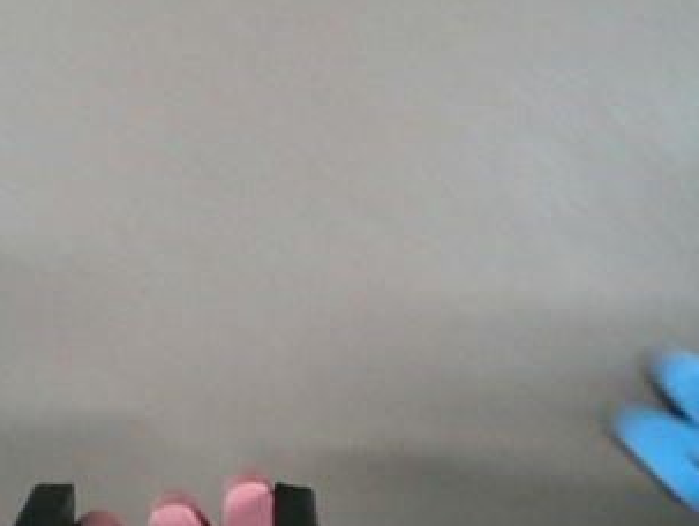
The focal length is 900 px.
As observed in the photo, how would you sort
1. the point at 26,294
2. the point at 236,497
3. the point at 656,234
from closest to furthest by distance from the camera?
the point at 236,497 → the point at 26,294 → the point at 656,234

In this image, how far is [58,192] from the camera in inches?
9.68

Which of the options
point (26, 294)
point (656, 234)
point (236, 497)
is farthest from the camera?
point (656, 234)

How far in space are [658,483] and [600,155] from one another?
0.312 feet

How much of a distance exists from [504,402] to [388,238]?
5.7cm

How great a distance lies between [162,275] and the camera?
25.1cm

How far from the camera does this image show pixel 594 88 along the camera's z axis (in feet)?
0.866

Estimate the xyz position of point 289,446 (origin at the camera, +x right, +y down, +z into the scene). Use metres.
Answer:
(-0.018, 0.052, 0.258)

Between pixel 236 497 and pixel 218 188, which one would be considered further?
pixel 218 188

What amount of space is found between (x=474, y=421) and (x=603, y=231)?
0.214ft

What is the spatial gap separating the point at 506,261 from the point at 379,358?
45 millimetres

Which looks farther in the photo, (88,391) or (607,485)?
(607,485)

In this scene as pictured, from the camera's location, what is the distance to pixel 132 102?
0.811 feet

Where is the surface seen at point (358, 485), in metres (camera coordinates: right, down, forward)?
(0.002, 0.063, 0.261)

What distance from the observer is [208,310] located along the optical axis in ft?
0.830

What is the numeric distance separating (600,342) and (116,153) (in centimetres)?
14.8

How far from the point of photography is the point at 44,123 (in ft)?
0.802

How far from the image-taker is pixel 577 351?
26.7 cm

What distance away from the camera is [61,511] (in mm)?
145

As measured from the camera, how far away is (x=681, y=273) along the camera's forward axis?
0.885 ft

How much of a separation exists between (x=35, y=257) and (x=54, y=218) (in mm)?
12

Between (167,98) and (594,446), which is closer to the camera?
(167,98)

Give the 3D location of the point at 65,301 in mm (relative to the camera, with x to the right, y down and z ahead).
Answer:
(-81, 11, 248)
